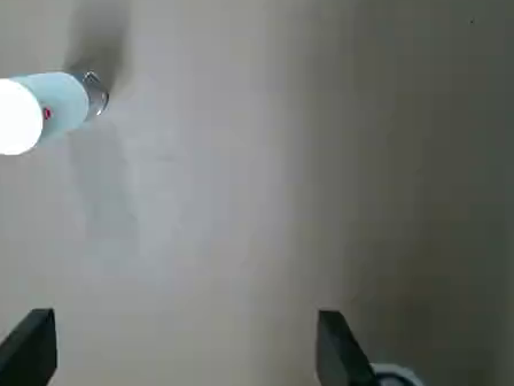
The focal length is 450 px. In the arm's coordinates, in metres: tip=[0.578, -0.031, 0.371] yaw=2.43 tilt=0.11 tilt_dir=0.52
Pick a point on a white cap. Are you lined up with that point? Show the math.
White cap: at (6, 113)
Going straight down, the gripper lands at: (223, 142)
Gap right in the picture ≈ -0.161 m
Gap up in the picture ≈ 0.052 m
Picture right, in the arm's axes = (cos(yaw), sin(yaw)) = (cos(2.43), sin(2.43)) = (-0.757, 0.653)
Picture up, in the arm's axes = (-sin(yaw), cos(yaw)) = (-0.653, -0.757)
Move = gap right * picture right + gap up * picture up = -0.161 * (-0.757, 0.653) + 0.052 * (-0.653, -0.757) = (0.088, -0.144) m
Goal = tip + move = (0.578, -0.031) + (0.088, -0.144) = (0.666, -0.175) m
Distance to move = sqrt(0.088^2 + (-0.144)^2) = 0.169 m
Lined up (within 0.02 m)? 0.169 >= 0.02, so no
